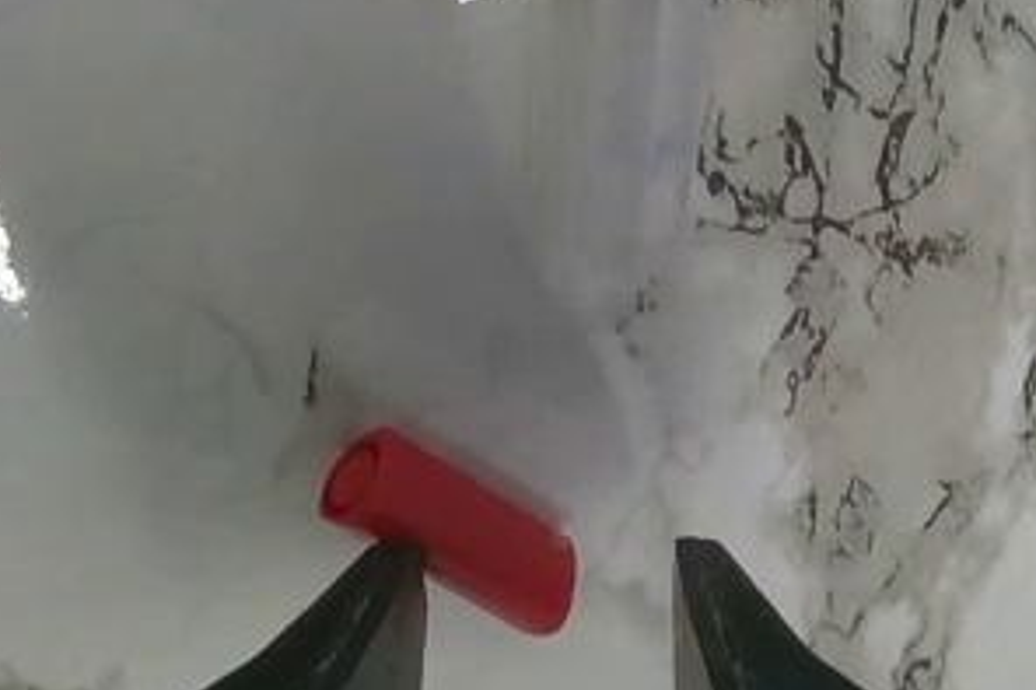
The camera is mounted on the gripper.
Determine the physical width of the red cap. Answer in cm.

1.1 cm

please estimate depth for the red cap
A: 15.0 cm
B: 27.4 cm
C: 8.2 cm
D: 4.5 cm

A

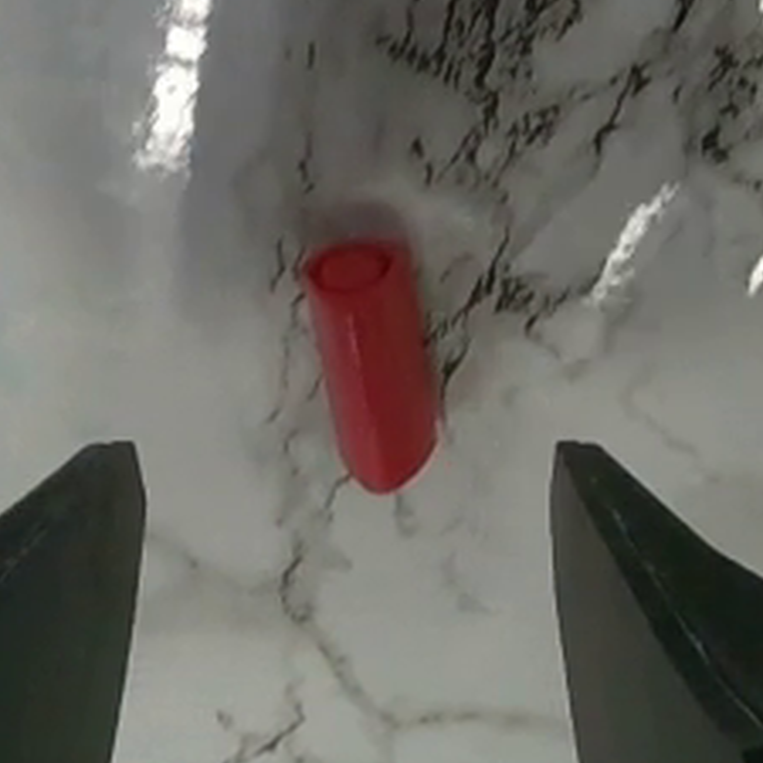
please estimate depth for the red cap
A: 30.6 cm
B: 131.1 cm
C: 63.4 cm
D: 14.8 cm

D

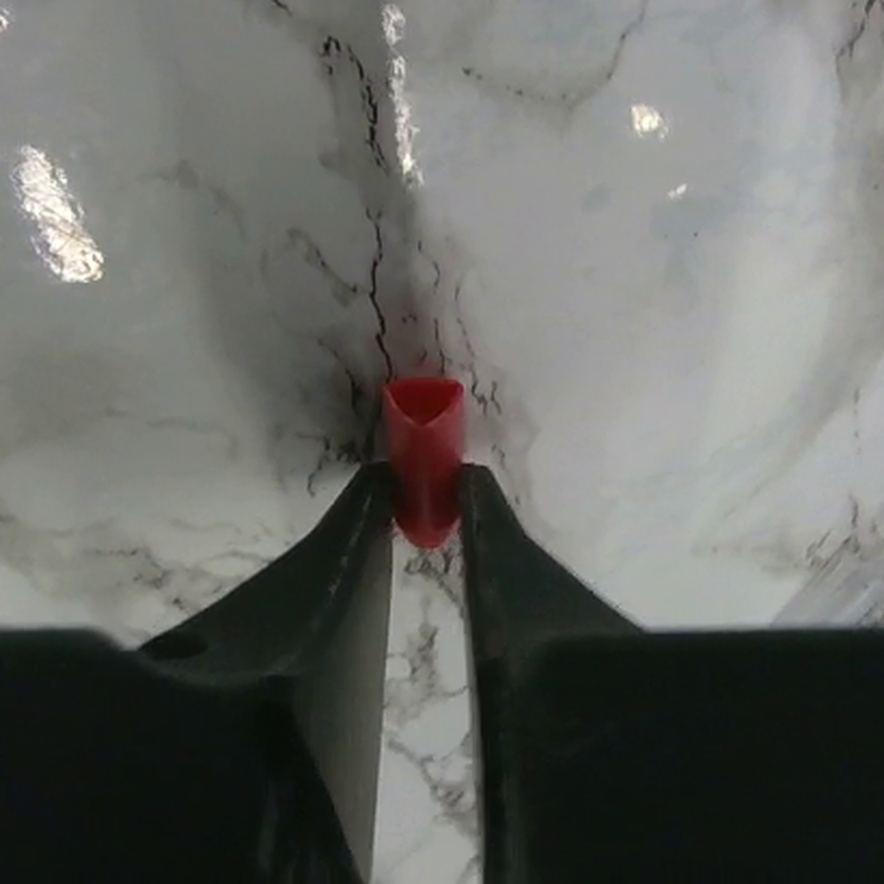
please estimate depth for the red cap
A: 13.4 cm
B: 2.1 cm
C: 3.9 cm
D: 7.2 cm

A

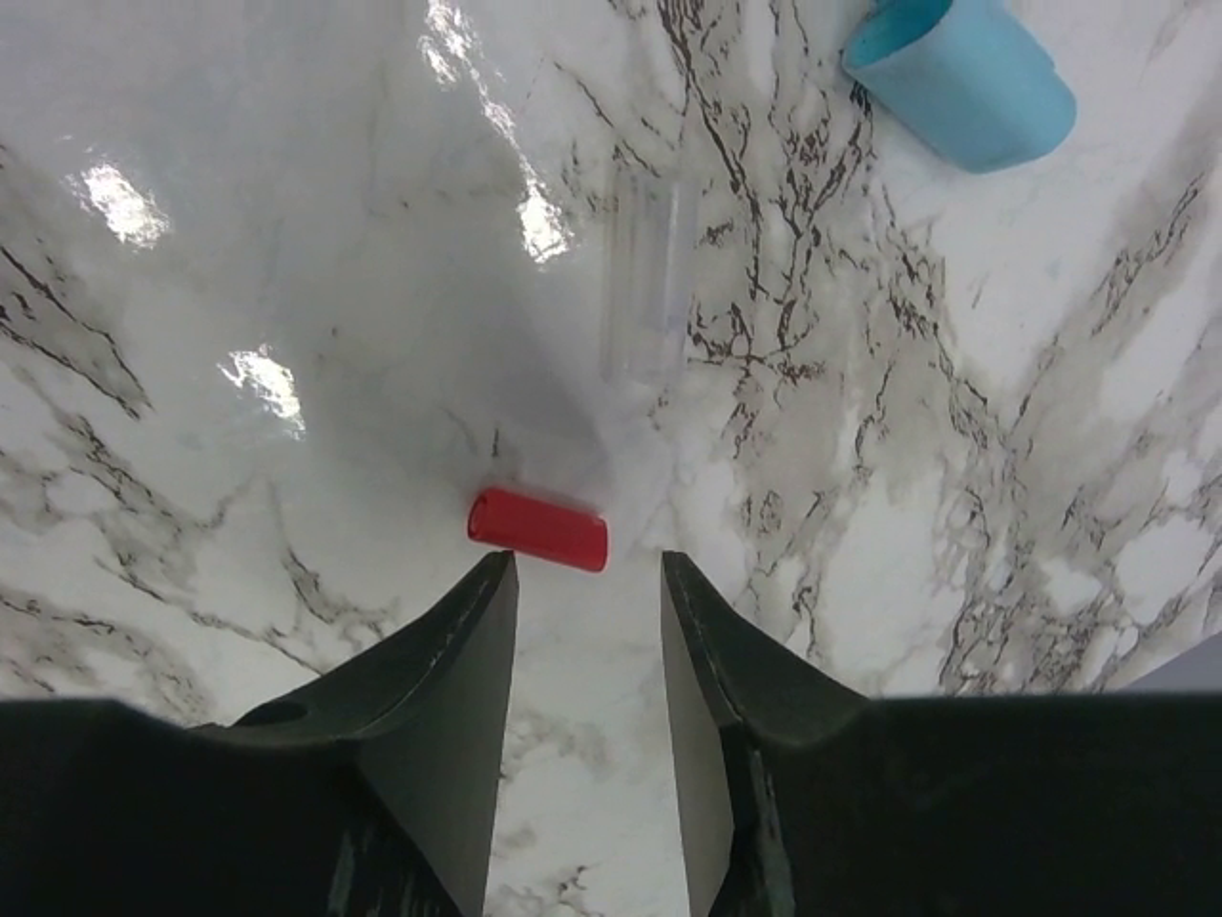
please estimate depth for the red cap
A: 16.3 cm
B: 35.8 cm

A

